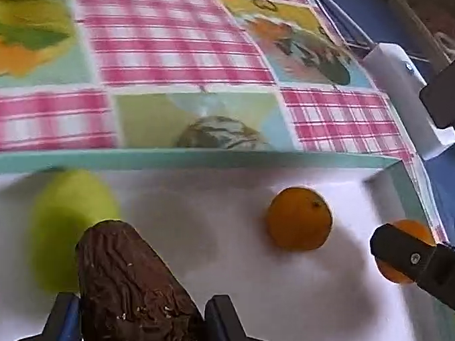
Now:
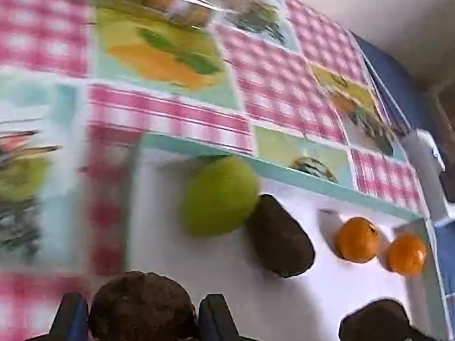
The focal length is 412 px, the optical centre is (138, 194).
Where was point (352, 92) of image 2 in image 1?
[284, 15]
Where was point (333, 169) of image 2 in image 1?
[254, 122]
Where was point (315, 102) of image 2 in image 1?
[222, 40]
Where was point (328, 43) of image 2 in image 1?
out of view
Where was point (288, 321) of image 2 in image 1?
out of view
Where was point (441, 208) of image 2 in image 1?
[430, 135]
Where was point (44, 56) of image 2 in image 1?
out of view
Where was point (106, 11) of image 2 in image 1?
out of view
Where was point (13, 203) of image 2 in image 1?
out of view
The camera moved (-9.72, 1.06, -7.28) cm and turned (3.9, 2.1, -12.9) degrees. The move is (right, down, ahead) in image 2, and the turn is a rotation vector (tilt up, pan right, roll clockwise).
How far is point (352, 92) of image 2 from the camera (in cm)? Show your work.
In image 1: (284, 15)
Lens distortion: too large to triangulate
Estimated depth ≈ 42.5 cm
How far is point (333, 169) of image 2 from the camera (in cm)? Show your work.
In image 1: (254, 122)
Lens distortion: too large to triangulate
Estimated depth ≈ 32.5 cm
